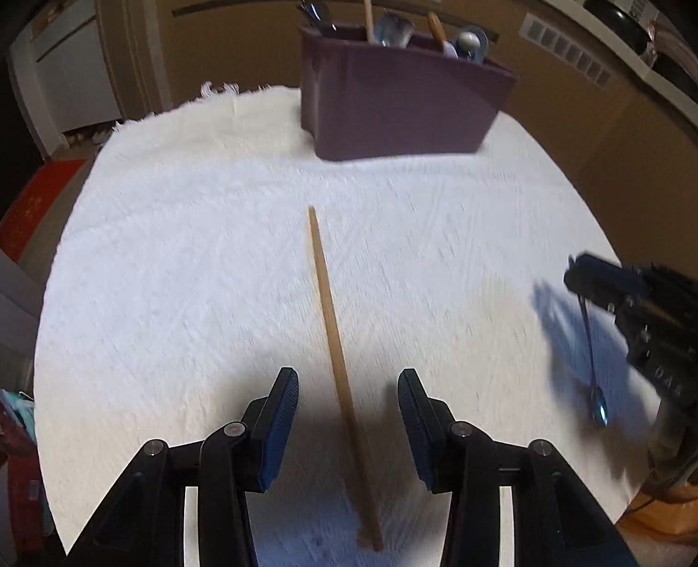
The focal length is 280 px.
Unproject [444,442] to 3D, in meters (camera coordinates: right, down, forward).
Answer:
(0.027, 0.045, 0.068)

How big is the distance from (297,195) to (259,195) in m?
0.027

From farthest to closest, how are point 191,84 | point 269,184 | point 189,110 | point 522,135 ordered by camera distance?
point 191,84 → point 522,135 → point 189,110 → point 269,184

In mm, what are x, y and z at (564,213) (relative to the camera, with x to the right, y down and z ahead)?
(242, -84, 246)

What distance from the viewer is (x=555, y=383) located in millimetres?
151

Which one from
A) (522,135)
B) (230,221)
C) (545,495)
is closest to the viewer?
(545,495)

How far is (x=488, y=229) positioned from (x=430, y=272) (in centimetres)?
7.6

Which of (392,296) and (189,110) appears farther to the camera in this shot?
(189,110)

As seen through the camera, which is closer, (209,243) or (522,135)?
(209,243)

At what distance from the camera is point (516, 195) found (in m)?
0.239

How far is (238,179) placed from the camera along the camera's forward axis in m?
0.196

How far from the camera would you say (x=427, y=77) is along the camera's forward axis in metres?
0.162

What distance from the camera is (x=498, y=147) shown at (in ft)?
0.928

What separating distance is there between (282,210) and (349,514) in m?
0.188

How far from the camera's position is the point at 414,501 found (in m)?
0.110

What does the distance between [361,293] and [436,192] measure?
11.6 cm

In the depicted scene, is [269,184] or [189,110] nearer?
[269,184]

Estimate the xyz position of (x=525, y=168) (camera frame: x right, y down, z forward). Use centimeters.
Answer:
(21.0, -14.1, 27.2)

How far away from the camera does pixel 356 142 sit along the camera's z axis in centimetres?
20.6

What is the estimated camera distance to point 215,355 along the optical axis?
0.135 m

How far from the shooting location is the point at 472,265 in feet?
0.611

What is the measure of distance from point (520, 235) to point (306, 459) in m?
0.232

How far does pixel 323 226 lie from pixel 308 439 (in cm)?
12.8
